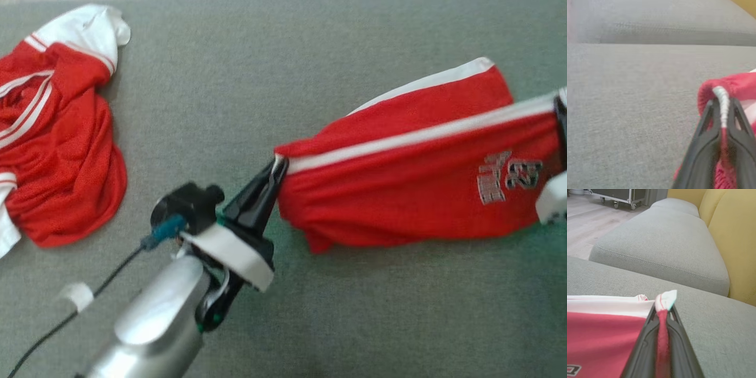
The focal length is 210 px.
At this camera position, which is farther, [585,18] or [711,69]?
[585,18]

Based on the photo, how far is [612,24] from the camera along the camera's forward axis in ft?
1.597

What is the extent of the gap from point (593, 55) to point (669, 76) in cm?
10.0

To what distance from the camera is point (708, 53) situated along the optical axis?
34.2 cm

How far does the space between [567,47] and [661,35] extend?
0.244m

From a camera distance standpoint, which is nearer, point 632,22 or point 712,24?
point 632,22

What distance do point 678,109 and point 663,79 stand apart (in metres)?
0.056

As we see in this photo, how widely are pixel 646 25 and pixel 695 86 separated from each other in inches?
11.55

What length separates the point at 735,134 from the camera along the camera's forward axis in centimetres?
7.3

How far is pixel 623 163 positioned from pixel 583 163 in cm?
2.7

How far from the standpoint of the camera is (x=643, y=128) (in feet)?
0.646

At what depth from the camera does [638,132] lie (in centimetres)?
19.3

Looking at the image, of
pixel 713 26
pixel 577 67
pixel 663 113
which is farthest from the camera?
pixel 713 26

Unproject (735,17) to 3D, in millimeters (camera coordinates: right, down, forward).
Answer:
(235, -253, 626)

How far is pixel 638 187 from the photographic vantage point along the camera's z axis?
0.514 feet

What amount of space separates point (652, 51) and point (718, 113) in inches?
9.89

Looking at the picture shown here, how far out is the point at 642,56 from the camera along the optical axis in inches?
11.99

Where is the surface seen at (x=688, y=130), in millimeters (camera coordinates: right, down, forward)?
(25, 34, 198)

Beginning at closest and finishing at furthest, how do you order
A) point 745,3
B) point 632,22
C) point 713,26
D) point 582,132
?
point 582,132 < point 632,22 < point 713,26 < point 745,3

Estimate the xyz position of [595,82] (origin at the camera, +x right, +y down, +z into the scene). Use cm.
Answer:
(-6.6, -1.3, 24.3)

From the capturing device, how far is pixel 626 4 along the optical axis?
52.4cm

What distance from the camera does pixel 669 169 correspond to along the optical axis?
0.549ft

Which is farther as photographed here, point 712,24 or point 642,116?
point 712,24
